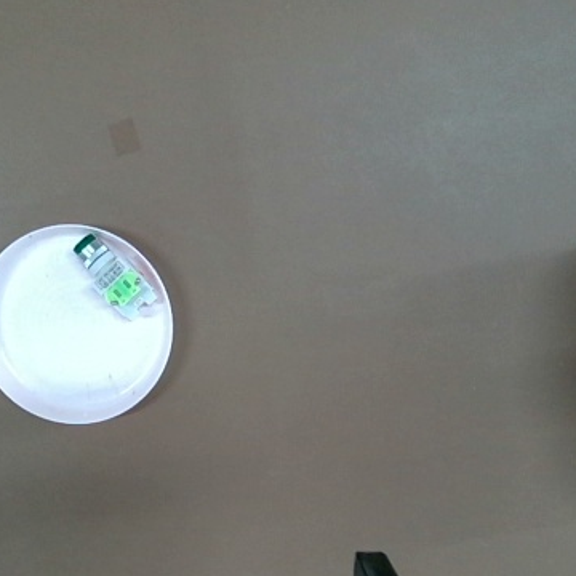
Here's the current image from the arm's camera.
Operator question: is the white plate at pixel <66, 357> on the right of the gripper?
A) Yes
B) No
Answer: B) No
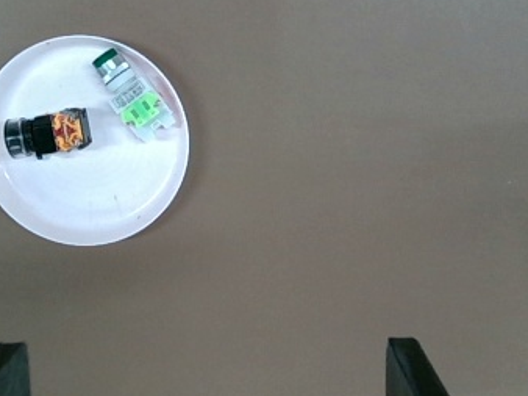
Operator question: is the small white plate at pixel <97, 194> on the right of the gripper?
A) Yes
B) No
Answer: B) No
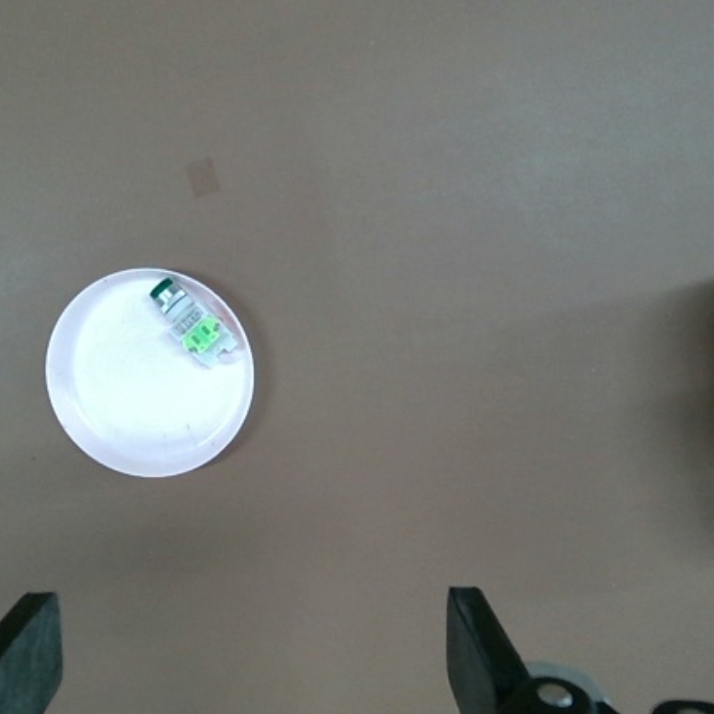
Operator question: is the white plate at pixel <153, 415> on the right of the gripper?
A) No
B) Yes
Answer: A) No
